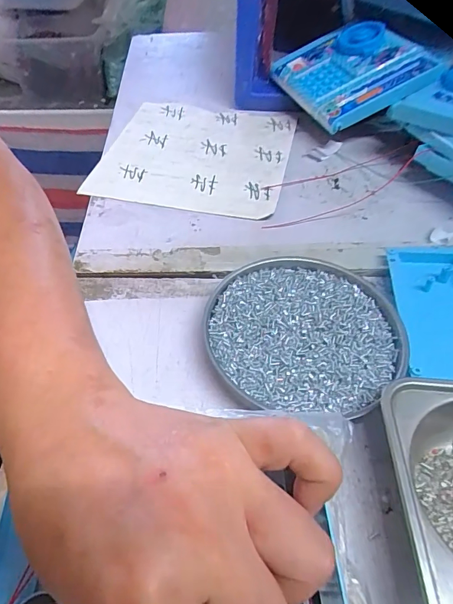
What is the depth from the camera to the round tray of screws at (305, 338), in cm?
30.4
